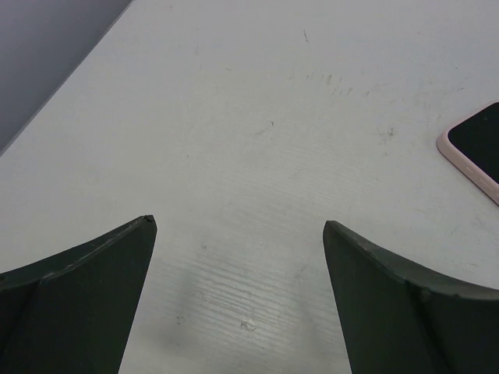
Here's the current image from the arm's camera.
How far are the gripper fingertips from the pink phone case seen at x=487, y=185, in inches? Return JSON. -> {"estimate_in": 7.5}
